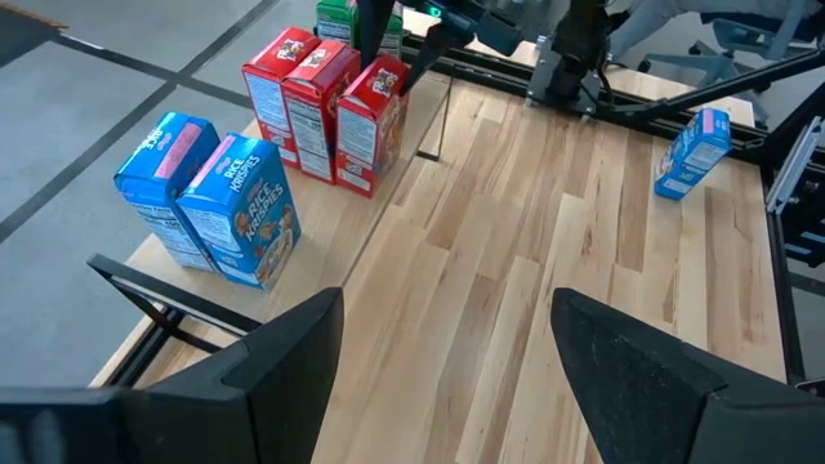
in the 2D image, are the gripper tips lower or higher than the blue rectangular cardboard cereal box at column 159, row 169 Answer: lower
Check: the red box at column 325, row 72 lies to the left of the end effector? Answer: yes
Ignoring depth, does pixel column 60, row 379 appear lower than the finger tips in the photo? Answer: yes
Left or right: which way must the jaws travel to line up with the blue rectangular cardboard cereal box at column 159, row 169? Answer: left
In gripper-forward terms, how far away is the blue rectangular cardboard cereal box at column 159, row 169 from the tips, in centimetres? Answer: 19.4
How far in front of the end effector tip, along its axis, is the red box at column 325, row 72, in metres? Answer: 0.294
